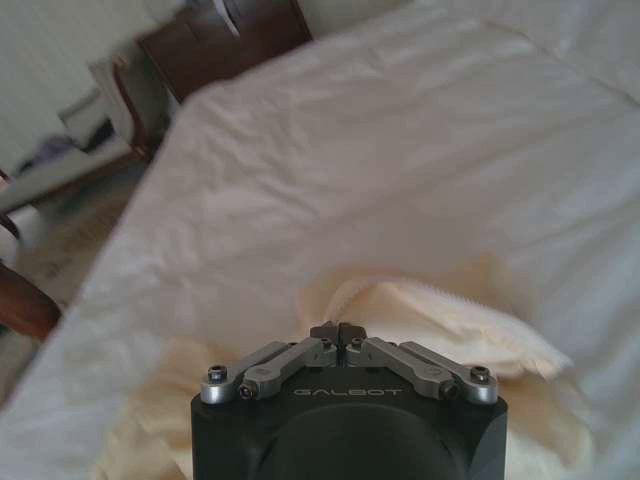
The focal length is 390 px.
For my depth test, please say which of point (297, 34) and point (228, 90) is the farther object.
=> point (297, 34)
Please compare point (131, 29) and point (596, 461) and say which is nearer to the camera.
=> point (596, 461)
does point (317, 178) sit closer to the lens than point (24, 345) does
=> yep
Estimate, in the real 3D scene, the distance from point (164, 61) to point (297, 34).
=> 1.0 m
